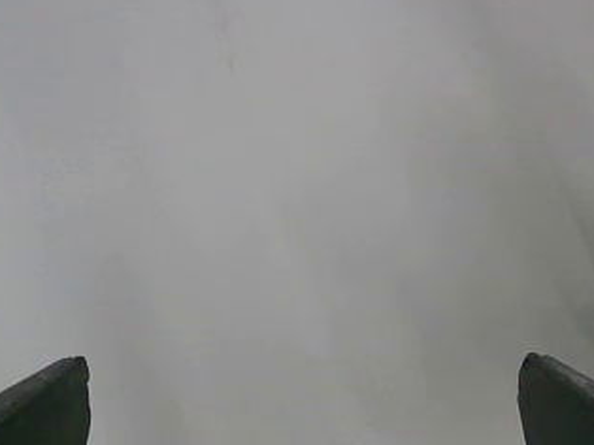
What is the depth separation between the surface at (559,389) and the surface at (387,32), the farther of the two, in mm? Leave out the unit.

270

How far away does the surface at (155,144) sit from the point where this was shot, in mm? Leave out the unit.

385

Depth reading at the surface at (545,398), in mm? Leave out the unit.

131

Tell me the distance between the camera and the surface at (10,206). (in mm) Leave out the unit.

380

